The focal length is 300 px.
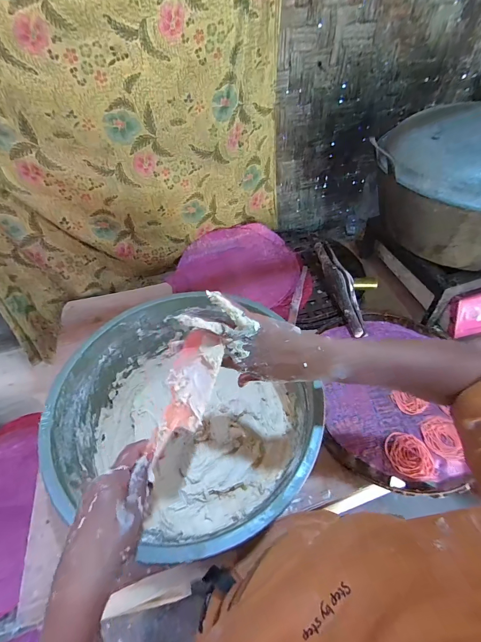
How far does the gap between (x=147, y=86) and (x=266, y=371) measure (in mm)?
624

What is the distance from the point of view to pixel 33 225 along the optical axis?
73.2 centimetres

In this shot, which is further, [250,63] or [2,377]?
[2,377]

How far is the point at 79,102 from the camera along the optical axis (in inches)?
23.12

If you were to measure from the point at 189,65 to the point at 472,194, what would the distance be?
0.598 m

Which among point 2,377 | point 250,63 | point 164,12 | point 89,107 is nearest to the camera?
point 164,12

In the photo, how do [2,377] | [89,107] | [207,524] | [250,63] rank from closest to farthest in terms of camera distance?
[207,524] → [89,107] → [250,63] → [2,377]

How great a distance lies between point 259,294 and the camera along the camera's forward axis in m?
0.809

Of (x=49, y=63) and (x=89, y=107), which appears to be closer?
(x=49, y=63)

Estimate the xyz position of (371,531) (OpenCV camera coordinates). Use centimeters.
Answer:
(12.1, 19.2, 27.7)

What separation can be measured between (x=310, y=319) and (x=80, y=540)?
617mm

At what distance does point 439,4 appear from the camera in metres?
0.729

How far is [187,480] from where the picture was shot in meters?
0.491

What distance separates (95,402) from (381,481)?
526 millimetres

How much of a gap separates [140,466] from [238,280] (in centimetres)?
56.8

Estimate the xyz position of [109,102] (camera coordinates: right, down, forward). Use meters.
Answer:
(-0.261, -0.439, 0.602)

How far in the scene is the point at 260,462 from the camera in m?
0.525

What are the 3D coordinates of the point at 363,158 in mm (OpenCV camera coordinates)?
(418, -551, 987)

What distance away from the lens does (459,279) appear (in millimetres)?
635

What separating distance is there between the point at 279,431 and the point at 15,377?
0.952 metres

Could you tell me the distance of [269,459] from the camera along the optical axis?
1.728 feet

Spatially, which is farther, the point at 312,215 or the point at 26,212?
the point at 312,215

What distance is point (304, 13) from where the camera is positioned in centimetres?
67.3
